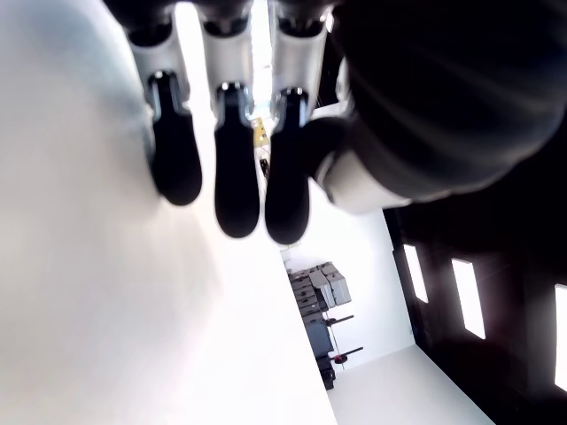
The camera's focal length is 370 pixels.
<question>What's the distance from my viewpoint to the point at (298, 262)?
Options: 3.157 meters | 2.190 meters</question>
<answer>3.157 meters</answer>
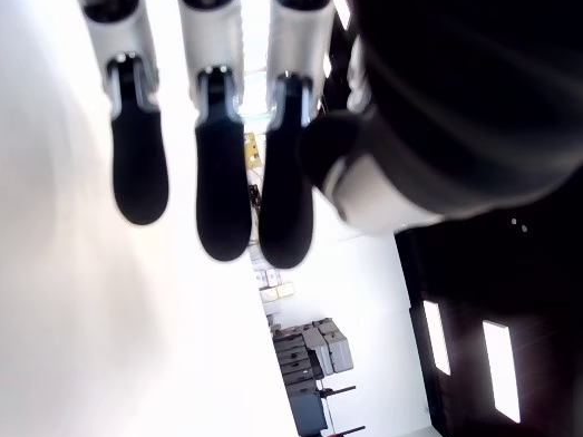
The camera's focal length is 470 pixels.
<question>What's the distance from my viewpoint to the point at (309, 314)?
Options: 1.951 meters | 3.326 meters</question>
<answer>3.326 meters</answer>
